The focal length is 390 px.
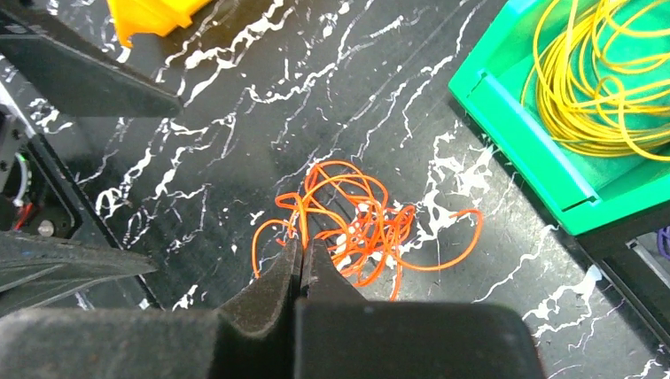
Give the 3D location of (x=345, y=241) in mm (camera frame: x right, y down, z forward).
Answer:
(8, 40, 298)

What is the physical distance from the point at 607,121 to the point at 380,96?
0.148 meters

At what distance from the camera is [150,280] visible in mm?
356

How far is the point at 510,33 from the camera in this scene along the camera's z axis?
0.209m

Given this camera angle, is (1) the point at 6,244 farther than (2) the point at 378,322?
Yes

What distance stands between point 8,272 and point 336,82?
9.45 inches

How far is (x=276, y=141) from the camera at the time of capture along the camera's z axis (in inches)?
12.75

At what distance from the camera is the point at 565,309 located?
24.9 centimetres

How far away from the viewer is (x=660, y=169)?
0.630 ft

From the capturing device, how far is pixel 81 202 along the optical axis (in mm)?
393

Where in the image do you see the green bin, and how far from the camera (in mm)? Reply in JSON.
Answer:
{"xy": [516, 154], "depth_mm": 233}

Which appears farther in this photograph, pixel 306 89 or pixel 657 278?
pixel 306 89

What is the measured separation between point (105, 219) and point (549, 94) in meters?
0.400

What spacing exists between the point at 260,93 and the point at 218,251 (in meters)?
0.142

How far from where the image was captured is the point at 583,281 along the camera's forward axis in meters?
0.247

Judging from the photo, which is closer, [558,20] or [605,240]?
[605,240]

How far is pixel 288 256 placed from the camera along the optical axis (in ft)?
0.389

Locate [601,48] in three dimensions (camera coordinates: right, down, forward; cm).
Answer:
(16.9, -8.9, 24.8)
